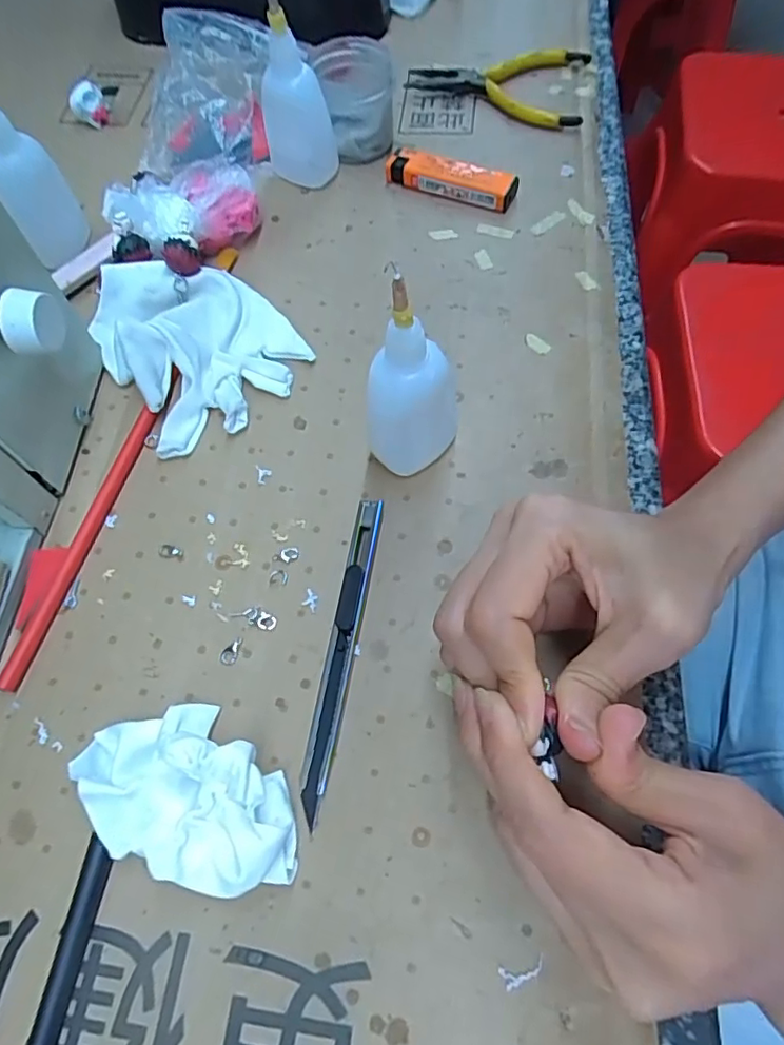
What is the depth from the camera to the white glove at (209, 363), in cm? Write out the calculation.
Edges: (132, 263), (235, 435)
Physical size across the view ≈ 10.6 cm
Size in the image = √((235 - 132)² + (435 - 263)²) = 200 px
Focal length ≈ 600 px
Depth = focal length · physical size / size in the image = 600 · 10.6 / 200 = 31.8 cm
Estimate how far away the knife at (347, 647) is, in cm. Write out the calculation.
Edges: (373, 500), (306, 822)
Physical size across the view ≈ 13.8 cm
Size in the image = √((373 - 306)² + (822 - 500)²) = 329 px
Depth = focal length · physical size / size in the image = 600 · 13.8 / 329 = 25.2 cm
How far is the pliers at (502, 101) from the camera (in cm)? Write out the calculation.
Edges: (405, 88), (591, 57)
Physical size across the view ≈ 12.6 cm
Size in the image = √((591 - 405)² + (88 - 57)²) = 189 px
Depth = focal length · physical size / size in the image = 600 · 12.6 / 189 = 40.0 cm
